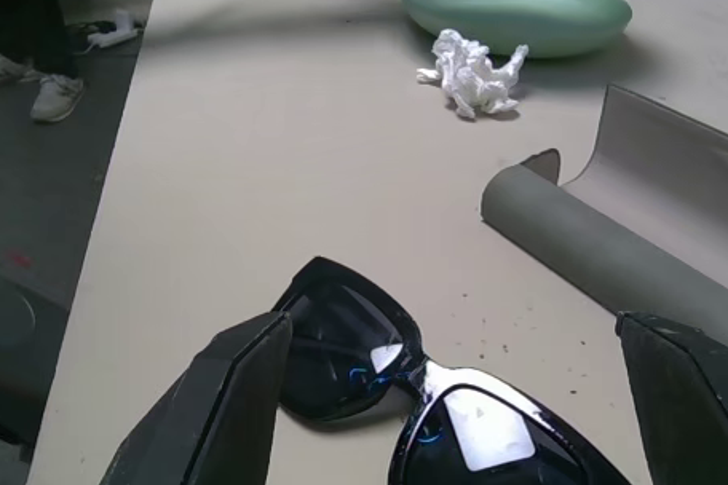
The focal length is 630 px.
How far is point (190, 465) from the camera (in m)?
0.08
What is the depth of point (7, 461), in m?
1.01
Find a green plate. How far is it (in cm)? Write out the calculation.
Location: (573, 18)
Endpoints: (406, 10), (628, 21)
Size in the image = sqrt((628 - 406)^2 + (21 - 10)^2) = 222 px
True size: about 16.3 cm
Depth = focal length * true size / size in the image = 630 * 16.3 / 222 = 46.3 cm
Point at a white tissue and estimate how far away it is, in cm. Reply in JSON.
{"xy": [466, 75], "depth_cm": 38.0}
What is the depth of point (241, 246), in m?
0.27
